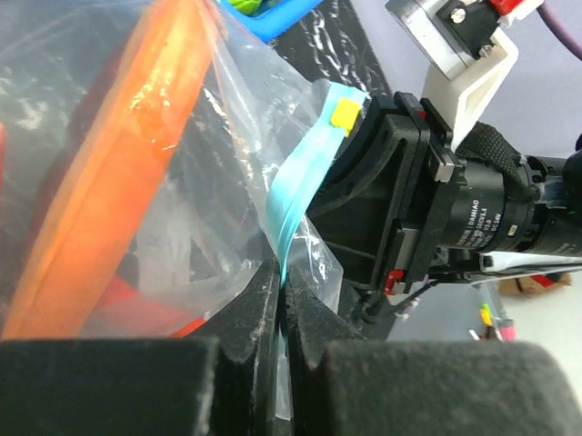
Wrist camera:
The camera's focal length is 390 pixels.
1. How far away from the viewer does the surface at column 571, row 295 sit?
From where the picture was taken, the surface at column 571, row 295 is about 266.5 centimeters away.
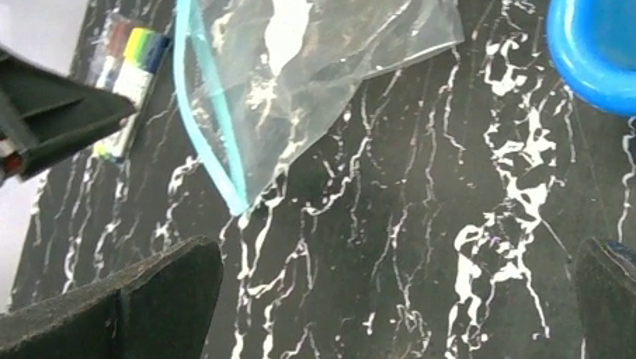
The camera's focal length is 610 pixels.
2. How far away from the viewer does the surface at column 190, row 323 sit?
From where the picture was taken, the surface at column 190, row 323 is about 13.6 centimeters away.
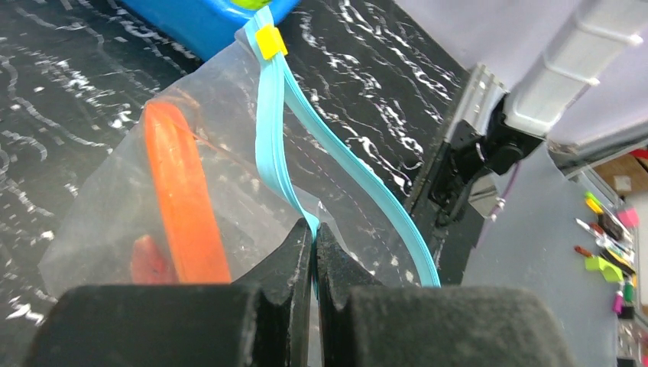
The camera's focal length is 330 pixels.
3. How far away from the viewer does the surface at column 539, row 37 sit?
From where the picture was taken, the surface at column 539, row 37 is about 61.7 centimeters away.
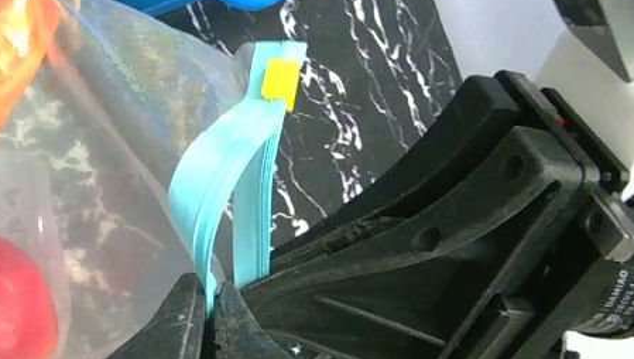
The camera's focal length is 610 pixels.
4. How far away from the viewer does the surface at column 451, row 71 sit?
From where the picture was taken, the surface at column 451, row 71 is about 74.0 centimeters away.
